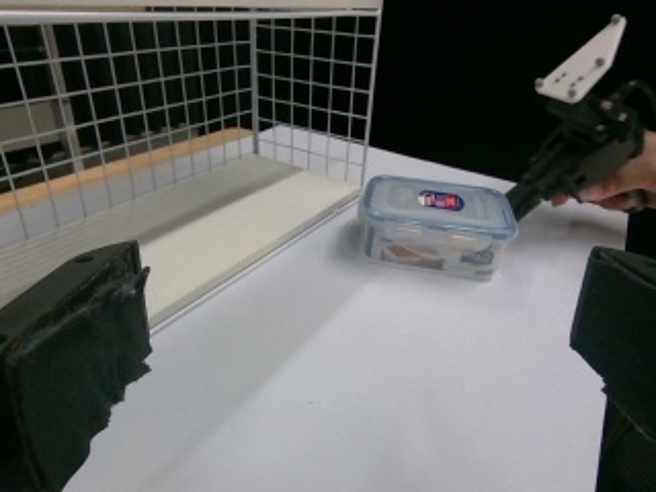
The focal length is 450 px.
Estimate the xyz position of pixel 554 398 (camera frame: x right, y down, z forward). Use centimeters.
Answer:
(13.6, 9.2, 27.0)

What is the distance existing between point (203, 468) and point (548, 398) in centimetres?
20.2

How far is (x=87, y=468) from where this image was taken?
211 millimetres

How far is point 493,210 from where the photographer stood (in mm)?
385

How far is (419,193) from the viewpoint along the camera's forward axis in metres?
0.40

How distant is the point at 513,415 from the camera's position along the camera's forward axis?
0.26m

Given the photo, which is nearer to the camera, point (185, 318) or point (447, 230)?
point (185, 318)

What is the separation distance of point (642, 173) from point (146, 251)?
1.406 feet

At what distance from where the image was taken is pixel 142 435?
22.9cm

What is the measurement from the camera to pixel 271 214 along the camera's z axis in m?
0.43

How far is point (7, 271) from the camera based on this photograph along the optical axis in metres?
0.32

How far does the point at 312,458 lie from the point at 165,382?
99mm

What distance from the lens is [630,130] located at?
369mm

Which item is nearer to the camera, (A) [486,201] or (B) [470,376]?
(B) [470,376]

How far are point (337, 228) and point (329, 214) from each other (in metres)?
0.02

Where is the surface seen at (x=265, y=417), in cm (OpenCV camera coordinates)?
(-3.5, 9.5, 24.5)

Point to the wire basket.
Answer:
(119, 132)

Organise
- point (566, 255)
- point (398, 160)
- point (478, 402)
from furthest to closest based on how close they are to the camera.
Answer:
point (398, 160) → point (566, 255) → point (478, 402)
